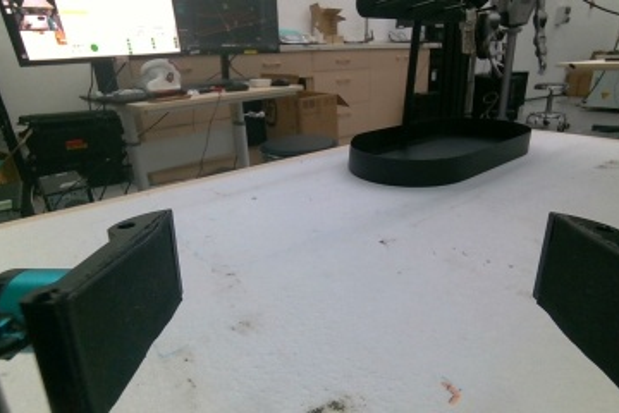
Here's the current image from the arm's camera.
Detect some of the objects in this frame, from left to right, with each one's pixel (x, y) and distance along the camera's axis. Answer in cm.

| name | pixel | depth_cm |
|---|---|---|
| computer keyboard | [121, 95] | 141.9 |
| white desk | [141, 159] | 172.5 |
| wooden drawer cabinet | [193, 69] | 208.4 |
| computer monitor | [205, 26] | 170.1 |
| computer keyboard | [219, 85] | 169.9 |
| wooden drawer cabinet | [293, 62] | 258.9 |
| black round stool | [296, 145] | 141.5 |
| cardboard box | [306, 112] | 231.3 |
| wooden drawer cabinet | [322, 61] | 273.1 |
| cardboard box | [325, 21] | 304.7 |
| wooden drawer cabinet | [353, 86] | 296.8 |
| wooden drawer cabinet | [353, 119] | 305.7 |
| wooden drawer cabinet | [389, 69] | 316.9 |
| black oval tray | [447, 150] | 52.7 |
| cardboard box | [578, 80] | 387.5 |

